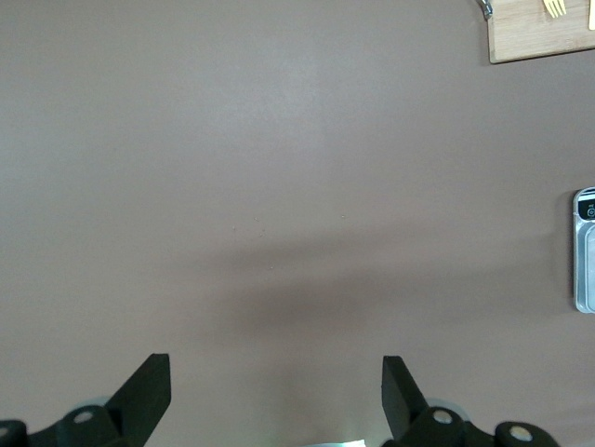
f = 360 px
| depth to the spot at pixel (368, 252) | 57.1 centimeters |
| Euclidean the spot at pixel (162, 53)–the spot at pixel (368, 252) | 42.6 centimeters |
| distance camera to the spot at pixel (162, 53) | 51.4 centimeters |
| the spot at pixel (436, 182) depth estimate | 55.1 centimeters |
